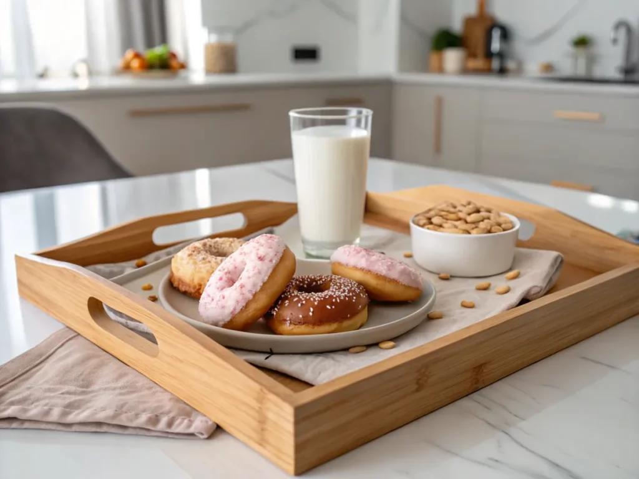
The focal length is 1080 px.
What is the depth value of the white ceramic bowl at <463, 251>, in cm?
107.2 centimeters

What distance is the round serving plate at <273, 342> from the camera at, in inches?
34.8 inches

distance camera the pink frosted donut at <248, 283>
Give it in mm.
902 millimeters

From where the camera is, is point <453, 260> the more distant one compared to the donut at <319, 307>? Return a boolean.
true

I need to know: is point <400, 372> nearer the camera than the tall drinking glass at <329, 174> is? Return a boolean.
true

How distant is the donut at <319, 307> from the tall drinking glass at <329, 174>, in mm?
308 millimeters

